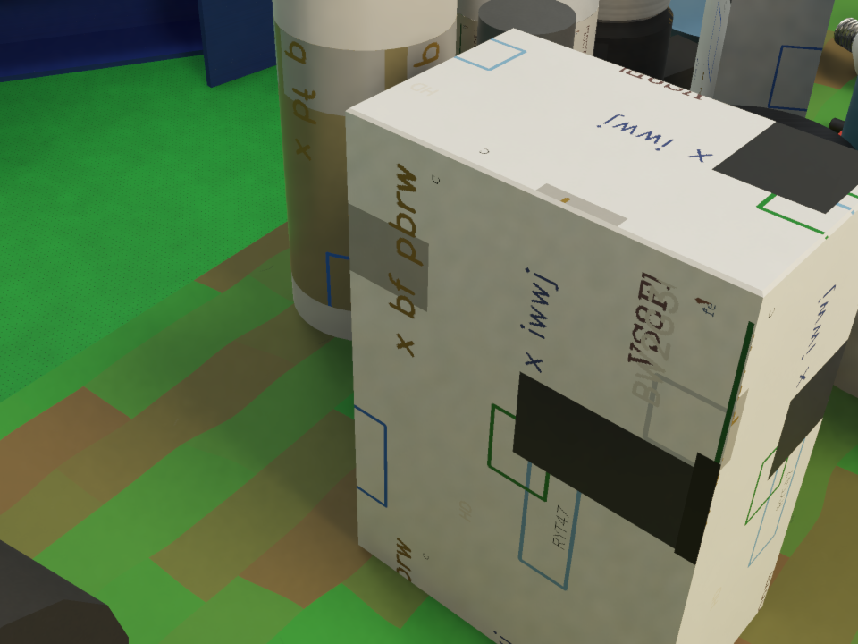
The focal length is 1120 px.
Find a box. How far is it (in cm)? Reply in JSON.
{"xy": [589, 342], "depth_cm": 25.1}
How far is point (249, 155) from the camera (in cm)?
193.5
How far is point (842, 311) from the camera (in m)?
0.27
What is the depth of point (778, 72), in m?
0.46
